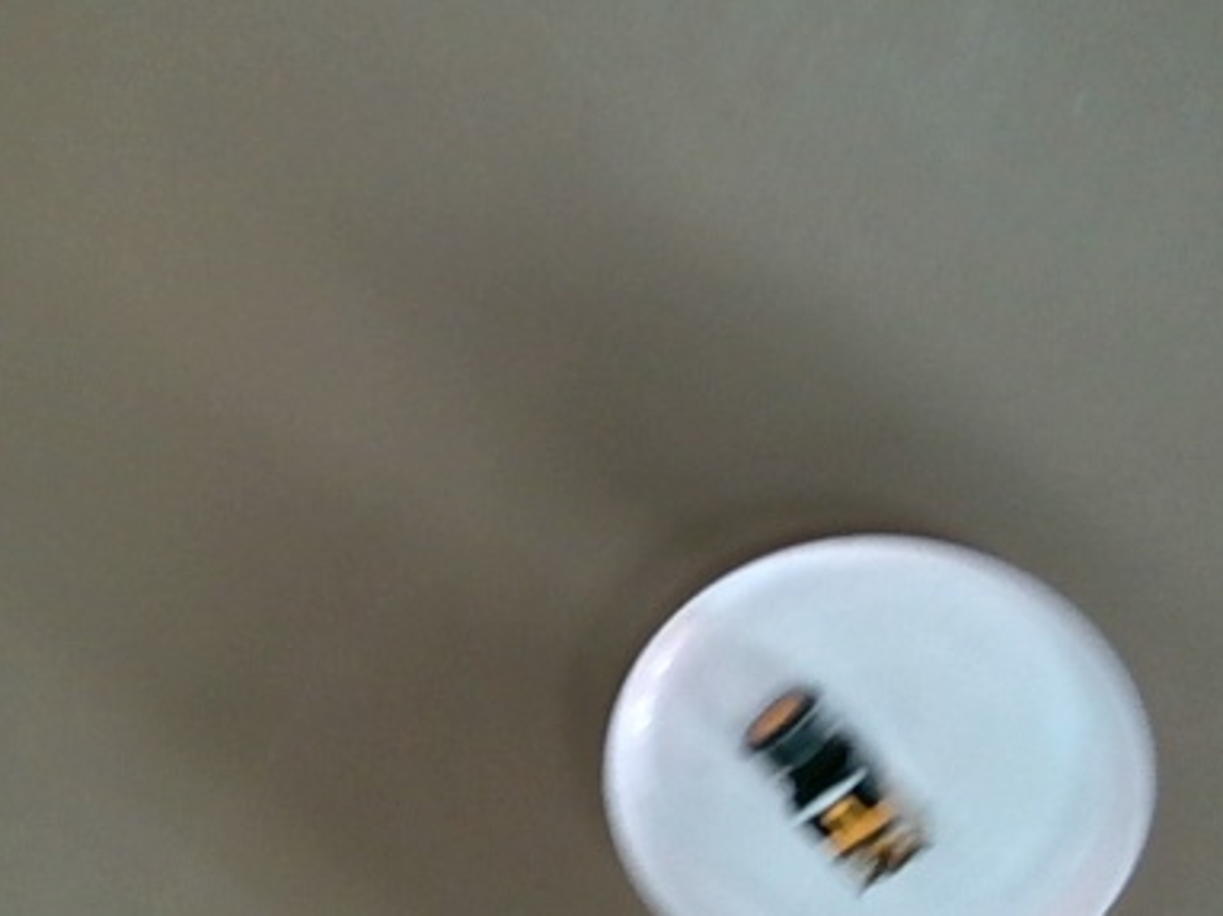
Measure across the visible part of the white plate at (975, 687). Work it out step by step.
Actual size: about 18.8 cm
Edge pixels: (608, 775), (1154, 775)
Size in pixels = 1154 - 608 = 546 px
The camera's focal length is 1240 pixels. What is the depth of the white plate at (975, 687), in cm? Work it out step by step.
Distance = focal length * actual size / size in pixels = 1240 * 18.8 / 546 = 42.7 cm
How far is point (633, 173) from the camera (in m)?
0.422
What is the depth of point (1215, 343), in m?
0.391
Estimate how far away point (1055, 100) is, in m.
0.384
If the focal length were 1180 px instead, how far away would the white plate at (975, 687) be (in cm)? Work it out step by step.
Distance = focal length * actual size / size in pixels = 1180 * 18.8 / 546 = 40.6 cm
